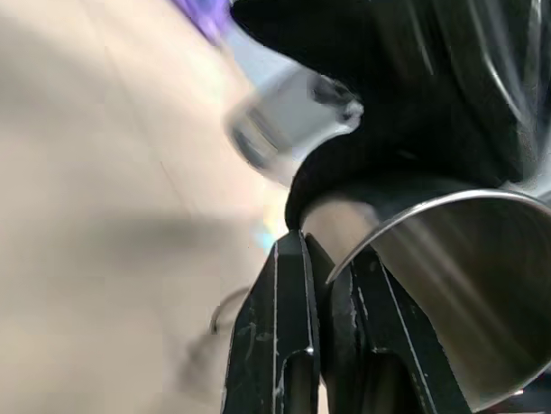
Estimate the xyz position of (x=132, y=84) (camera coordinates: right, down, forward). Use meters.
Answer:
(-0.126, -0.108, 0.305)

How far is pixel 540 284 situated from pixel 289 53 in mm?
90

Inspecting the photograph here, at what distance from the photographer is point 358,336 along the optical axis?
0.200 feet

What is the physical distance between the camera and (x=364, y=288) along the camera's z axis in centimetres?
6.6

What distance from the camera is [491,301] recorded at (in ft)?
0.33

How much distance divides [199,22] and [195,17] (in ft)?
0.03

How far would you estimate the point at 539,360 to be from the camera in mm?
84

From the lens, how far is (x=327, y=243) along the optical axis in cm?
7.3

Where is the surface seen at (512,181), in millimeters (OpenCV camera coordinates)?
(53, -6, 78)

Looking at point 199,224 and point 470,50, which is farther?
point 199,224

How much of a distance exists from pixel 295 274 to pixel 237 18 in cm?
8.4

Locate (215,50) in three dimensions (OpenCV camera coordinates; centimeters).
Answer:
(-11.7, -30.9, 68.8)

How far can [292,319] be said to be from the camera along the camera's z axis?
0.197 feet

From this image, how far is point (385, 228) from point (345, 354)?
0.02 metres

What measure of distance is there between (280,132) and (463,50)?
1.187 feet

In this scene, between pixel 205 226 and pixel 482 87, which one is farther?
pixel 205 226

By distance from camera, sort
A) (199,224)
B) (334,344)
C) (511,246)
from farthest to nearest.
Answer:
(199,224), (511,246), (334,344)

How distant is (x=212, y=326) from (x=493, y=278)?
14.6cm

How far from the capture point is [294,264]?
71 mm

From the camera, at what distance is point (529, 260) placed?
3.31 inches

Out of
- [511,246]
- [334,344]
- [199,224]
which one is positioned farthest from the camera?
[199,224]

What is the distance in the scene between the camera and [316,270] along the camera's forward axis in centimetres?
7.2

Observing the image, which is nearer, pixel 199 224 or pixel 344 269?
pixel 344 269
